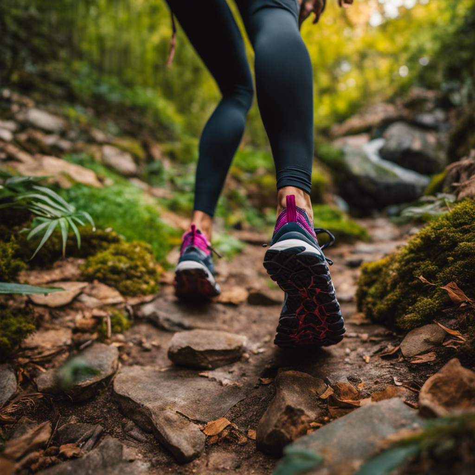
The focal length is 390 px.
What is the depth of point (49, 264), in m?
0.847
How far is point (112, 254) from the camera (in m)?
0.923
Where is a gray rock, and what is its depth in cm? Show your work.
Position in the image: (173, 405)
Edges: (113, 387), (218, 418)
Apparent size = √((218 - 113)² + (418 - 387)²) = 109 px
Actual size ≈ 16.0 cm
Distance = focal length · actual size / apparent size = 390 · 16.0 / 109 = 57.2 cm
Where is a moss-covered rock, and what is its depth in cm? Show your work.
Position in the image: (125, 268)
Edges: (84, 263), (157, 272)
Apparent size = √((157 - 84)² + (272 - 263)²) = 74 px
Actual size ≈ 17.2 cm
Distance = focal length · actual size / apparent size = 390 · 17.2 / 74 = 90.6 cm
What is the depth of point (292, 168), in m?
0.565
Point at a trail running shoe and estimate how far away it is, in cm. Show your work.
Position in the image: (303, 281)
Edges: (288, 196), (315, 345)
Apparent size = √((315 - 288)² + (345 - 196)²) = 151 px
Actual size ≈ 20.8 cm
Distance = focal length · actual size / apparent size = 390 · 20.8 / 151 = 53.7 cm
